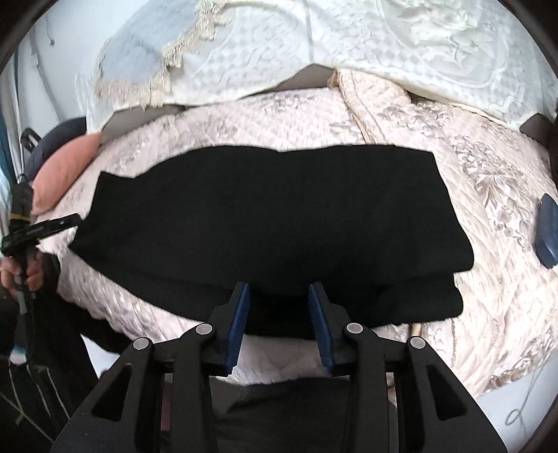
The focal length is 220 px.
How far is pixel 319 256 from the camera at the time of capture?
15.1 cm

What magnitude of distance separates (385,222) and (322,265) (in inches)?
2.30

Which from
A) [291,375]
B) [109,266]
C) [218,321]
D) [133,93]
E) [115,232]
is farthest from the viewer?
[133,93]

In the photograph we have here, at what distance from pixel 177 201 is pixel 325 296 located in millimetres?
214

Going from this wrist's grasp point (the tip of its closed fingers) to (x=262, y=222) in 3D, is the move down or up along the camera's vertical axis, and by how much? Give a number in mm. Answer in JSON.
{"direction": "up", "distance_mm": 46}

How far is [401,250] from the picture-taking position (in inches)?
5.24

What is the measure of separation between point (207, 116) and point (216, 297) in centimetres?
48.2

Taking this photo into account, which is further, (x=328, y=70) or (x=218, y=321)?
(x=328, y=70)

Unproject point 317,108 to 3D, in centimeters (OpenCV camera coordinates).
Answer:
(7.6, -24.0, 35.7)

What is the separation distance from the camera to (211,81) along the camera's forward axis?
1.592 feet

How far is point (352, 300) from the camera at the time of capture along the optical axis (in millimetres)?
131

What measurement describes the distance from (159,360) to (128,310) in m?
0.184

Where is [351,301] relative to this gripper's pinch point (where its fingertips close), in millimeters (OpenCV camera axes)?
(48, 8, 2)

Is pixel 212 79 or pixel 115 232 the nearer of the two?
pixel 115 232

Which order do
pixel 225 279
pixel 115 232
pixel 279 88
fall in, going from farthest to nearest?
pixel 279 88, pixel 115 232, pixel 225 279

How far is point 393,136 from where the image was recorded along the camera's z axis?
0.256 metres

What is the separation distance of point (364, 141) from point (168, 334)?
330 mm

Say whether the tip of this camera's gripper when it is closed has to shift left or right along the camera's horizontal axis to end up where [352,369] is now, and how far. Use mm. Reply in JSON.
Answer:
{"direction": "right", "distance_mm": 26}

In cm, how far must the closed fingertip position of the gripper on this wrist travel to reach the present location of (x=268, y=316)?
2.7

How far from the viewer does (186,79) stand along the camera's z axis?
500mm

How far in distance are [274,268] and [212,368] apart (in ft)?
0.323

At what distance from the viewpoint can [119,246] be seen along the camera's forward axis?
0.756 feet

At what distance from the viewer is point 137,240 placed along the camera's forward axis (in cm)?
22.6

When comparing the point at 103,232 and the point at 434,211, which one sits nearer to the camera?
the point at 434,211

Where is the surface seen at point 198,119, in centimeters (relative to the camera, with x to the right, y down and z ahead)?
(-20.4, -29.6, 47.3)

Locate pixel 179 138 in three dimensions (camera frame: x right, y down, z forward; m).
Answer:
(-0.223, -0.218, 0.418)

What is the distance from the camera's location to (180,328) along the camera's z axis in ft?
0.550
